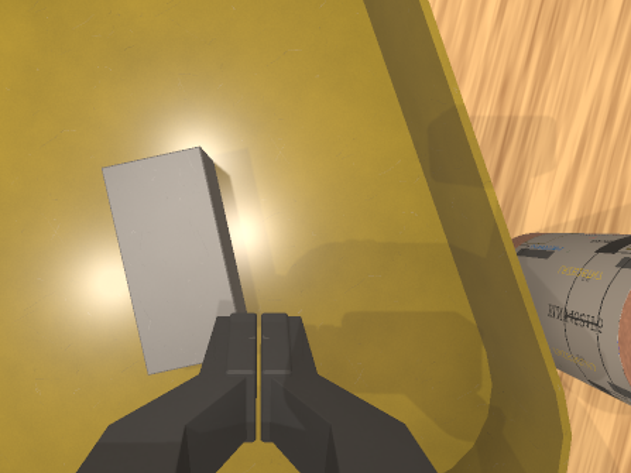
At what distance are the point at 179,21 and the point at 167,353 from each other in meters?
0.150

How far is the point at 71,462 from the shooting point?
0.666 ft

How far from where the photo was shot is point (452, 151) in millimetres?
179

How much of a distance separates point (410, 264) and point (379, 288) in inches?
0.73

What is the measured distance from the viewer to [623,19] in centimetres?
22.8

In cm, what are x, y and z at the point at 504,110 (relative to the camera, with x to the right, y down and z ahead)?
(9.0, -6.0, 22.3)

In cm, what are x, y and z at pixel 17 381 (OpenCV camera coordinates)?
(-14.1, 6.9, 20.0)

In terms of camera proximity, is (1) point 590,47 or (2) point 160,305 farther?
(1) point 590,47

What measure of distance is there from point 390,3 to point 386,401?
176 mm

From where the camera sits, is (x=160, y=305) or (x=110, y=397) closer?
(x=160, y=305)

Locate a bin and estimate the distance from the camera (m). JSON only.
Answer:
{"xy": [23, 244], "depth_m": 0.199}

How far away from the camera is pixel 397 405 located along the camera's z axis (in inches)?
8.57

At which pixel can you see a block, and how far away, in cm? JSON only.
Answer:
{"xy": [174, 253], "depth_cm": 16.5}

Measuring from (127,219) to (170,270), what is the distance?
0.082 ft

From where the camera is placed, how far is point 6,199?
0.647ft

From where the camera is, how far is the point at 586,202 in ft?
0.747

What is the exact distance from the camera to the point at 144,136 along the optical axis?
203mm

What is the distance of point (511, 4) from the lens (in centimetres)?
22.2
